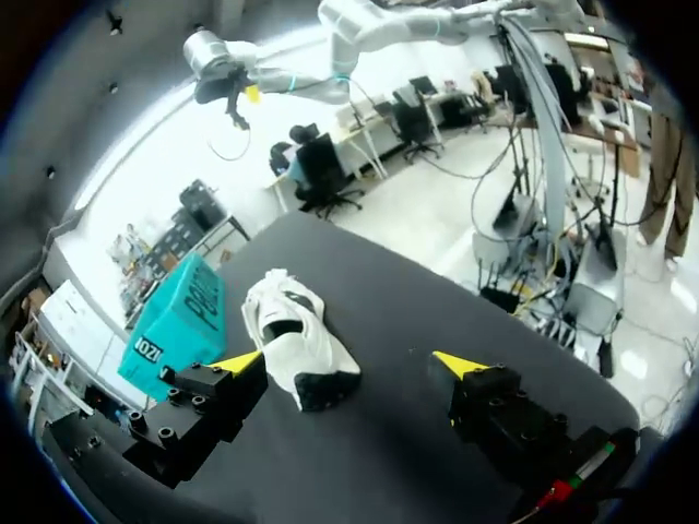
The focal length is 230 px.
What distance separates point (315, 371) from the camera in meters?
0.22

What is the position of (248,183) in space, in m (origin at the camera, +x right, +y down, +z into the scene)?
(-1.387, -1.147, 2.790)

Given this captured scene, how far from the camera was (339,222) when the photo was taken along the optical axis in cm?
255.2

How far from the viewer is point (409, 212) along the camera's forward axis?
2.05 meters

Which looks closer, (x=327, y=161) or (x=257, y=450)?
(x=257, y=450)

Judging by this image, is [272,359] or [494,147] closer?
[272,359]

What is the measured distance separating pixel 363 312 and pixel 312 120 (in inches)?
134.66

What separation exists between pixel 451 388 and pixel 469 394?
14 millimetres

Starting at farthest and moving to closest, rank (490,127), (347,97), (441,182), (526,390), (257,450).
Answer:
(490,127)
(441,182)
(347,97)
(257,450)
(526,390)

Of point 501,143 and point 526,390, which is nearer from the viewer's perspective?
point 526,390

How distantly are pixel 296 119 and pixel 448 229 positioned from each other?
264.5 centimetres

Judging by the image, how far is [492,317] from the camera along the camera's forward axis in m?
0.23

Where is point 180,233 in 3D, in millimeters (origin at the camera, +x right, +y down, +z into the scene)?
(-2064, -425, 2241)

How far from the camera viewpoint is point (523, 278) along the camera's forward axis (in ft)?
2.77

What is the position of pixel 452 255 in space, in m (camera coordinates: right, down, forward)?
(0.635, -0.074, 1.330)

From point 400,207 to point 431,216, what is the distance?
431 mm

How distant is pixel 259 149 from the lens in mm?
2688

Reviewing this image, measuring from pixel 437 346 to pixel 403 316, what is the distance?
2.74 inches

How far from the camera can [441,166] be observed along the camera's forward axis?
2.50 metres

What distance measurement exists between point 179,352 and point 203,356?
5.6cm

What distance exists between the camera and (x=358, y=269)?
0.43m

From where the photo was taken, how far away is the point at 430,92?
3.25 meters

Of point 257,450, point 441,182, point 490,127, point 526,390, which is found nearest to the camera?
point 526,390
